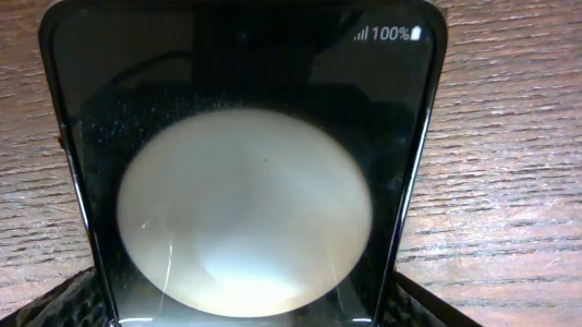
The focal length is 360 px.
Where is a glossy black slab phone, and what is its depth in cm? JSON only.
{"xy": [159, 58], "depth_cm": 6.5}
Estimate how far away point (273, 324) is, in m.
0.090
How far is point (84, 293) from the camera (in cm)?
8.2
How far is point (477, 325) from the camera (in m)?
0.065
